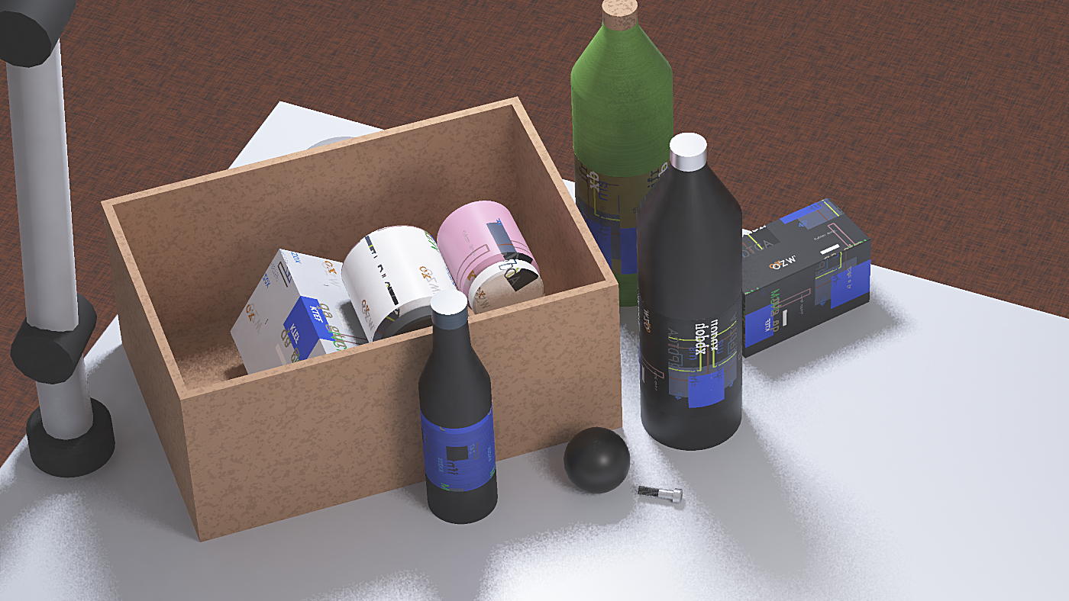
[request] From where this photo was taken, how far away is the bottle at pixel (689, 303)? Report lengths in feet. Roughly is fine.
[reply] 11 ft
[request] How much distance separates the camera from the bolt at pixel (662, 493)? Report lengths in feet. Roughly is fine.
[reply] 11 ft
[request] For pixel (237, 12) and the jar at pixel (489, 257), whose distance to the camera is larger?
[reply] pixel (237, 12)
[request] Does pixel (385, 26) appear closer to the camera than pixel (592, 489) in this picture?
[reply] no
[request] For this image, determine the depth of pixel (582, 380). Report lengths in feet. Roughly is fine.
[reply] 11 ft
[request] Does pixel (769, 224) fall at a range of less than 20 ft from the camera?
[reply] yes
